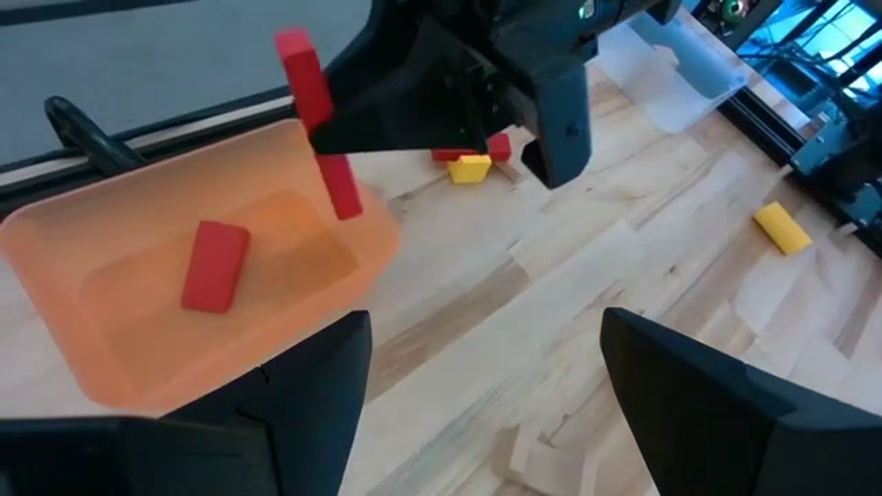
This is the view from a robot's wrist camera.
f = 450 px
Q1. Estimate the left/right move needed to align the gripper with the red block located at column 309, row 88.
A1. Left 7.2cm.

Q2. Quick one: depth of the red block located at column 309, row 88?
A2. 20.0cm.

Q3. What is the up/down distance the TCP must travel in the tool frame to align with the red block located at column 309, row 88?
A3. Up 5.6cm.

